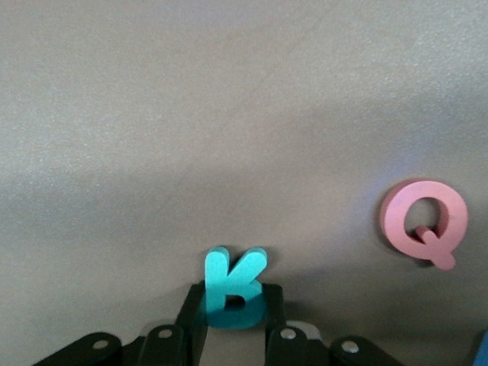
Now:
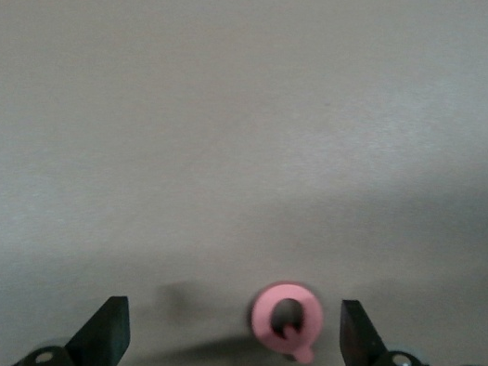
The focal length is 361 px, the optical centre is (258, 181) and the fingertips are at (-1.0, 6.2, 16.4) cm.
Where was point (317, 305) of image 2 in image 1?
[462, 204]
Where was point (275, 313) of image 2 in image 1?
[409, 215]
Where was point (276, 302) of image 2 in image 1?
[413, 201]
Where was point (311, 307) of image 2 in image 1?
[455, 206]
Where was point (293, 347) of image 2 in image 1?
[432, 252]
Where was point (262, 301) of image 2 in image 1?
[395, 200]
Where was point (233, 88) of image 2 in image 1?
out of view
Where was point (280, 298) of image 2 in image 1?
[418, 197]
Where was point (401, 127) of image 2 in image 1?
out of view
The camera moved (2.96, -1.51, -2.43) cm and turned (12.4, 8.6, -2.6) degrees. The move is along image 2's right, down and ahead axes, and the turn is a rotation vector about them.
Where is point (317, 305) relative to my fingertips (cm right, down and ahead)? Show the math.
Match in image 1: (462, 204)
Lens distortion: small
Corrected for the turn = (462, 204) rotated by (-12.4, -8.6, 2.6) degrees = (399, 288)
Parallax in x = 399 − 317 = 82 px
Pixels from centre = 399 − 258 = 141 px
Depth = (focal length × move right − pixels from centre × move ahead) / parallax = (361 × 2.96 − 141 × (-2.43)) / 82 = (1068.56 − (-342.63)) / 82 = 1411.19 / 82 = 17.2 cm
Right of the camera = (x − centre x) × depth / focal length = (317 − 258) × 17.2 / 361 = 2.8 cm
Down from the camera = (y − centre y) × depth / focal length = (305 − 181) × 17.2 / 361 = 5.9 cm
Offset = (right, down, depth) − fingertips = (2.8, 5.9, 17.2) − (-1.0, 6.2, 16.4) = (3.8, -0.3, 0.8) cm
Is that point where the fingertips would close? maybe
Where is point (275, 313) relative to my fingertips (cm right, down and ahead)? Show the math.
Match in image 1: (409, 215)
Lens distortion: small
Corrected for the turn = (409, 215) rotated by (-12.4, -8.6, 2.6) degrees = (350, 299)
Parallax in x = 350 − 275 = 75 px
Pixels from centre = 350 − 258 = 92 px
Depth = (focal length × move right − pixels from centre × move ahead) / parallax = (361 × 2.96 − 92 × (-2.43)) / 75 = (1068.56 − (-223.56)) / 75 = 1292.12 / 75 = 17.2 cm
Right of the camera = (x − centre x) × depth / focal length = (275 − 258) × 17.2 / 361 = 0.8 cm
Down from the camera = (y − centre y) × depth / focal length = (313 − 181) × 17.2 / 361 = 6.3 cm
Offset = (right, down, depth) − fingertips = (0.8, 6.3, 17.2) − (-1.0, 6.2, 16.4) = (1.8, 0.1, 0.8) cm
Is that point where the fingertips would close? maybe
